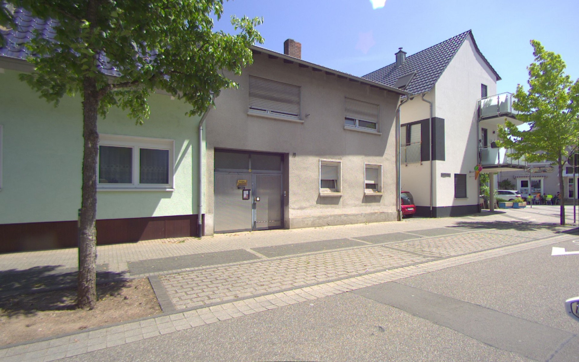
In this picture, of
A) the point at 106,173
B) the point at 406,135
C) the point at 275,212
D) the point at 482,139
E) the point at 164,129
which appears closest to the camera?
the point at 106,173

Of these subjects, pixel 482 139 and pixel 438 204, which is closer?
pixel 438 204

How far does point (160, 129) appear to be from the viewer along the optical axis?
8602 millimetres

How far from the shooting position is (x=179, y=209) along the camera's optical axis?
8878mm

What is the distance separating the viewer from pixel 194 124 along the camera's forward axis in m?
9.15

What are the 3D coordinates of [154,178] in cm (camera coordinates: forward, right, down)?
(868, -402, -13)

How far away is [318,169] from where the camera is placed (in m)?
12.1

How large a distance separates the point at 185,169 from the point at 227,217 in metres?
2.17

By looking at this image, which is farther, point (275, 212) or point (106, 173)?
point (275, 212)

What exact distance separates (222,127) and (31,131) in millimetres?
4772

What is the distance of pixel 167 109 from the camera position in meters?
8.70

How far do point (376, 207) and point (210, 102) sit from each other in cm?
1027

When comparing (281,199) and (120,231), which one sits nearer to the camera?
(120,231)

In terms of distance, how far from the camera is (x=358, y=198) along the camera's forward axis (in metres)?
13.2

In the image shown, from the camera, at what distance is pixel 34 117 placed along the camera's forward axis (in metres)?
7.08

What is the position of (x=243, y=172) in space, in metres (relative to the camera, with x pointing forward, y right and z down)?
(10.49, -1.70, -0.38)

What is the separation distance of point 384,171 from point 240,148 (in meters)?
7.26

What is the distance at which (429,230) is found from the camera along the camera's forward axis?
423 inches

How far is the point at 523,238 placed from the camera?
9.08 m

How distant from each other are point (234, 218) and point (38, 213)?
17.0 ft

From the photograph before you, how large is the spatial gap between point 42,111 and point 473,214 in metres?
19.6

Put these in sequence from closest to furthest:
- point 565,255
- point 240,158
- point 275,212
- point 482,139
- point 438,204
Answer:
point 565,255, point 240,158, point 275,212, point 438,204, point 482,139

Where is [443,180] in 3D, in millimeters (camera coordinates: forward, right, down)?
(16944, 8679, -121)
